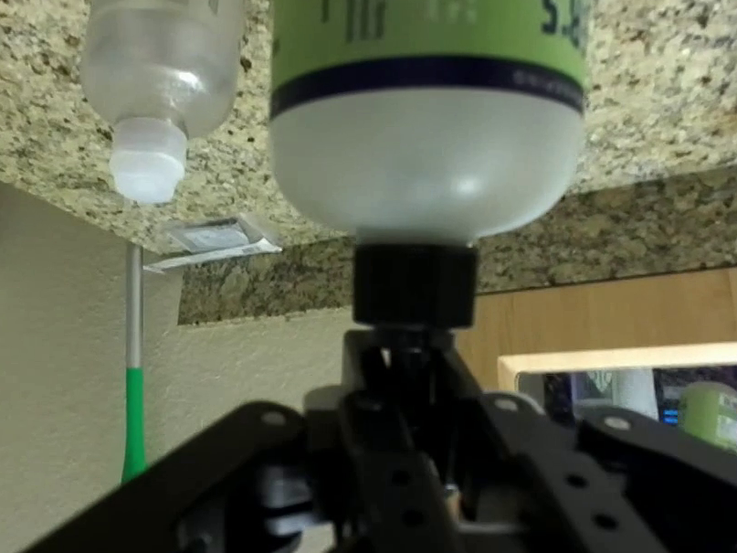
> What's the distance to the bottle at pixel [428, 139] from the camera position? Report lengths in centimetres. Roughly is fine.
Depth: 12cm.
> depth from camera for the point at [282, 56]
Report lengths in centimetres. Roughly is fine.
I'd say 13cm.
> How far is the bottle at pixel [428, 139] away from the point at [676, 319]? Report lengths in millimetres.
Straight line: 457mm.
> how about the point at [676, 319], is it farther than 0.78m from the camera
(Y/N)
N
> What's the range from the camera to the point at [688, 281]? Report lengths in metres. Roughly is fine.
0.53m, roughly.
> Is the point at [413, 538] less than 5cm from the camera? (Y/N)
N
